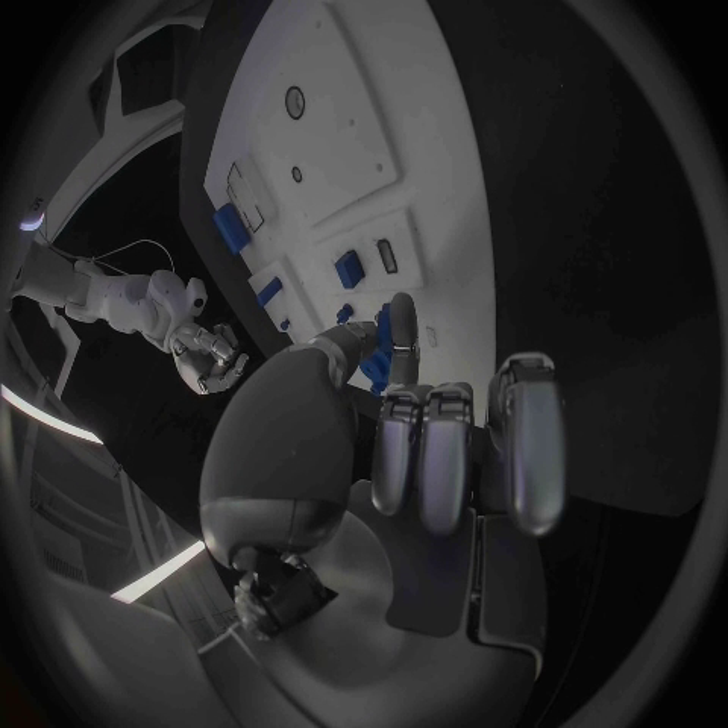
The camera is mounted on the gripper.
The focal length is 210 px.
farther from camera: the point at (x=525, y=266) than the point at (x=241, y=257)? Answer yes or no. -> no
farther from camera: the point at (x=408, y=152) than the point at (x=454, y=308)? Answer yes or no. -> no
farther from camera: the point at (x=294, y=293) than the point at (x=281, y=190)? Answer yes or no. -> yes
What's the range from the camera to the point at (x=214, y=361)? Roughly is fine. Reply in plain English. -> Its depth is about 312 mm.
Between the point at (x=214, y=361) and the point at (x=525, y=266), how far is it? Roughly is fine. Reply in plain English. -> About 434 mm, straight-line.
